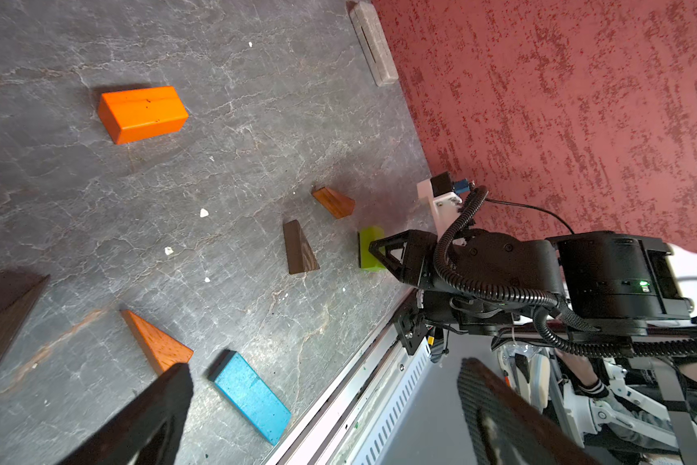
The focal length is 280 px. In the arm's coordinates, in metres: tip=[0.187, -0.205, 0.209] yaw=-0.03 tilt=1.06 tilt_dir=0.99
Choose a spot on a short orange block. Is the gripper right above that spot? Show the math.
Short orange block: at (142, 113)
Spot straight below the gripper: (173, 351)
Error right in the image ≈ -0.058 m
Error up in the image ≈ 0.176 m
Image right, in the arm's axes = (cos(yaw), sin(yaw)) = (cos(-0.03), sin(-0.03)) = (1.000, -0.030)
Image up, in the arm's axes = (-sin(yaw), cos(yaw)) = (0.030, 1.000)
Move = error right × image right + error up × image up = -0.058 × (1.000, -0.030) + 0.176 × (0.030, 1.000) = (-0.053, 0.178) m
Goal = tip + move = (0.187, -0.205) + (-0.053, 0.178) = (0.134, -0.027) m
Distance to move = √((-0.053)² + 0.178²) = 0.186 m
Lined up (within 0.02 m)? 0.186 ≥ 0.02, so no
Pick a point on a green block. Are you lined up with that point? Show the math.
Green block: at (370, 234)
Spot straight below the gripper: (173, 351)
Error right in the image ≈ 0.264 m
Error up in the image ≈ 0.147 m
Image right, in the arm's axes = (cos(yaw), sin(yaw)) = (cos(-0.03), sin(-0.03)) = (1.000, -0.030)
Image up, in the arm's axes = (-sin(yaw), cos(yaw)) = (0.030, 1.000)
Move = error right × image right + error up × image up = 0.264 × (1.000, -0.030) + 0.147 × (0.030, 1.000) = (0.268, 0.139) m
Goal = tip + move = (0.187, -0.205) + (0.268, 0.139) = (0.455, -0.066) m
Distance to move = √(0.268² + 0.139²) = 0.302 m
Lined up (within 0.02 m)? 0.302 ≥ 0.02, so no
